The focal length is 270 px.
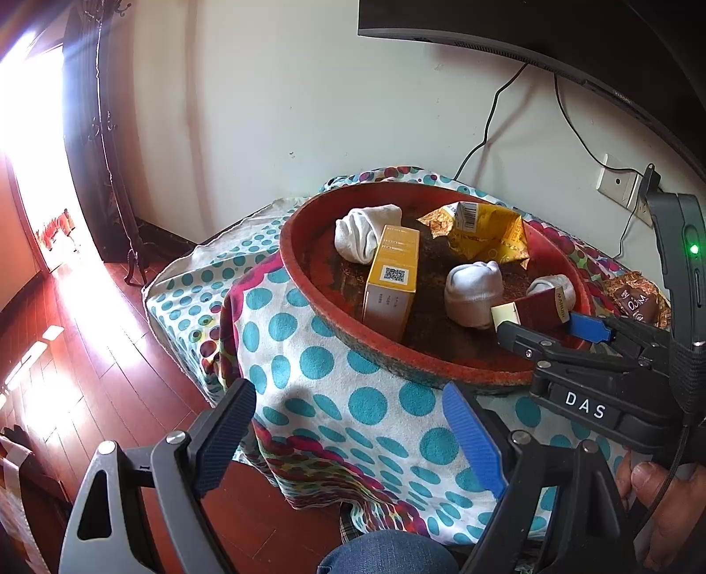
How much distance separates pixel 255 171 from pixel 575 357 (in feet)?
2.957

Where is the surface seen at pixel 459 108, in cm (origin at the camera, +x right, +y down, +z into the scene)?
(21.9, -38.7, 39.9)

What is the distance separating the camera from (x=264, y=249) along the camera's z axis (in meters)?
0.540

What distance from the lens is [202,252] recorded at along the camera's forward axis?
51.8 cm

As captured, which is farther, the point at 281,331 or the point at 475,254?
the point at 475,254

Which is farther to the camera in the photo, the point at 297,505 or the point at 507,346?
the point at 297,505

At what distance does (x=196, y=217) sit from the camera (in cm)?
109.6

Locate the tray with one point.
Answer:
(300, 247)

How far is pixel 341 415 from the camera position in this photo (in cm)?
16.6

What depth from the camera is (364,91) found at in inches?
18.27

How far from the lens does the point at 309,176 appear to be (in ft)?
2.225

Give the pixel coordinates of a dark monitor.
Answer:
[529,26]

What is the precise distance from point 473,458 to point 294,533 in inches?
26.67

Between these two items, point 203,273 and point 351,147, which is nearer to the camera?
point 203,273

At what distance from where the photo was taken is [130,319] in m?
0.951

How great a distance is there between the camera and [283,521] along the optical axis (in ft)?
1.649

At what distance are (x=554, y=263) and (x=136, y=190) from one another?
2190 millimetres

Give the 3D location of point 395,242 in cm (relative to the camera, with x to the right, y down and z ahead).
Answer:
(3.5, -4.7, 19.9)

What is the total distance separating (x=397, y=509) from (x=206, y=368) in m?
0.327
